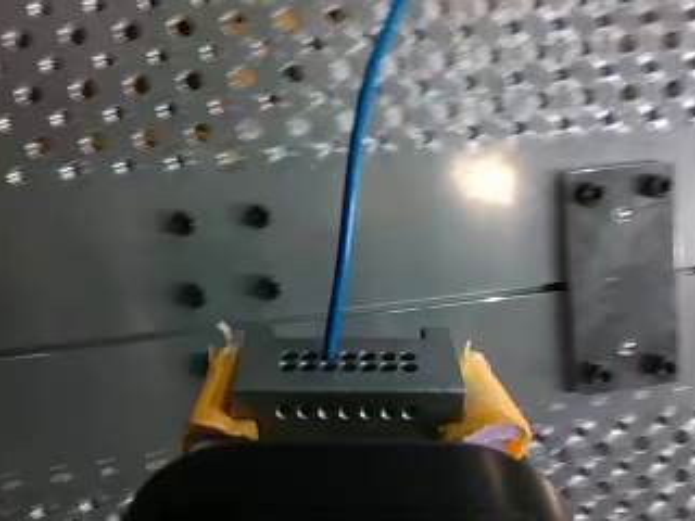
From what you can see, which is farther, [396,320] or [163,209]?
[396,320]

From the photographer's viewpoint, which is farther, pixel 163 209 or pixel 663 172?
pixel 663 172

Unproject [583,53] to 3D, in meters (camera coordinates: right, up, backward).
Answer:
(0.098, 0.086, -0.276)

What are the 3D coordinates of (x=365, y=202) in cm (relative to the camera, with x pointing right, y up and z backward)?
(0.8, 2.4, -27.2)

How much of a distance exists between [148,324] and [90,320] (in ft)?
0.075

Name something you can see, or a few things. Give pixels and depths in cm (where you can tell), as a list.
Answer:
- grey connector [344,380]
- black plate [622,278]: 28.8 cm

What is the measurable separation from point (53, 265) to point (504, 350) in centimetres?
19.3

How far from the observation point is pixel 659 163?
0.930 ft

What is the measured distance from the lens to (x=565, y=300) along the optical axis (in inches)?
11.44

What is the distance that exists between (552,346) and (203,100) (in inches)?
7.19

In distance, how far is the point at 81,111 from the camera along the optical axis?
0.825ft

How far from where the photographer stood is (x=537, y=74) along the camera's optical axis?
274mm

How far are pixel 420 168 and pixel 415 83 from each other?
3.4 cm

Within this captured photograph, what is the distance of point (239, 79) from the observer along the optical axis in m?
0.258

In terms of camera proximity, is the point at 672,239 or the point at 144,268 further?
the point at 672,239

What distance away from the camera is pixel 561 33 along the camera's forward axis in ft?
0.897

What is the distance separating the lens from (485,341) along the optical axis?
0.288 m

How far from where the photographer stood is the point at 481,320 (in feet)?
0.940
